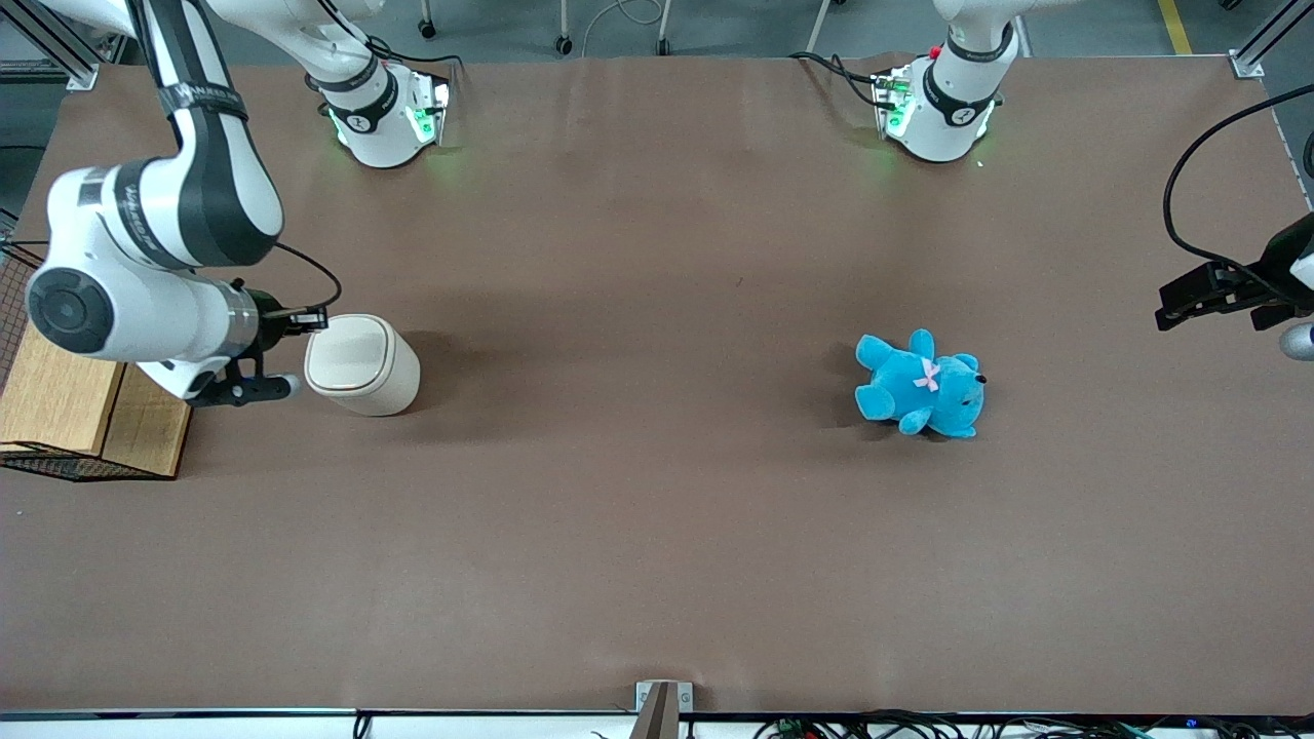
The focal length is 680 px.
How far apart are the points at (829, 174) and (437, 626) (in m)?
1.025
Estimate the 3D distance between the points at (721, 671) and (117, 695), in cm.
86.7
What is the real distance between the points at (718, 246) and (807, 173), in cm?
23.5
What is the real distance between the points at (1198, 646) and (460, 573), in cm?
108.0
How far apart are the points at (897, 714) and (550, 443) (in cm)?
63.9
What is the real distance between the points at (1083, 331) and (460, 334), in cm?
107.0
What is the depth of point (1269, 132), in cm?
129.6
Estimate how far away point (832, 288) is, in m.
1.187
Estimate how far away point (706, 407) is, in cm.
111.1
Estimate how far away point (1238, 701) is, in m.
0.941
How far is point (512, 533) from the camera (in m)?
1.051
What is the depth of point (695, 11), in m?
2.493
